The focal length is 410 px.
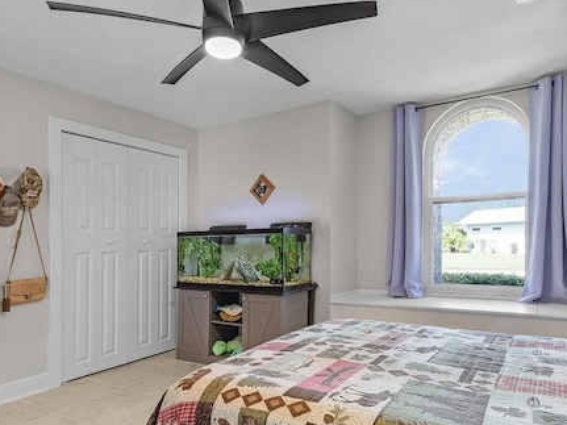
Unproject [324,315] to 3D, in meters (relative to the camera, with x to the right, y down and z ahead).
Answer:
(0.38, 0.94, 3.69)

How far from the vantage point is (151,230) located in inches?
164

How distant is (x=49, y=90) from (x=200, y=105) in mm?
1221

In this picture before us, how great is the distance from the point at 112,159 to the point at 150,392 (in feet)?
6.75

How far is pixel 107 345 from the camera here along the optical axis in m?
3.70

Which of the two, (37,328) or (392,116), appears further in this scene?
(392,116)

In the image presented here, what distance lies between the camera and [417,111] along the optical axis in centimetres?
389

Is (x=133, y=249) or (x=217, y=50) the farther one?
(x=133, y=249)

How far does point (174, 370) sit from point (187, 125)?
8.31 ft

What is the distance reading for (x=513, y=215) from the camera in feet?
11.6

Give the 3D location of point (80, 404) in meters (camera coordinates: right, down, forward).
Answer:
(-1.43, 1.36, 2.91)

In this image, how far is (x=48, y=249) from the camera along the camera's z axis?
10.9 feet

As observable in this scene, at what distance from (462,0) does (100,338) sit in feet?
12.3

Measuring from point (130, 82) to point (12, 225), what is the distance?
1.41 metres

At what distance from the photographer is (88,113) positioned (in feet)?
12.0

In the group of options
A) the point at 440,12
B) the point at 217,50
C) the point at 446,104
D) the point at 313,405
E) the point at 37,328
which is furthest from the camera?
the point at 446,104

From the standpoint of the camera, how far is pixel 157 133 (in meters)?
4.26

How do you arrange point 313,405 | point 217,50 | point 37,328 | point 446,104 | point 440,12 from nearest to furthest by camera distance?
point 313,405, point 217,50, point 440,12, point 37,328, point 446,104

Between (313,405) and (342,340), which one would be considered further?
(342,340)

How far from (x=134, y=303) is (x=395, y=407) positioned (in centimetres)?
334

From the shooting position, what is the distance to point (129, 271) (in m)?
3.93

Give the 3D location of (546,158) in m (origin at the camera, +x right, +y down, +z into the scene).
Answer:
(2.10, -0.43, 3.17)

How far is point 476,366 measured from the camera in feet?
4.96
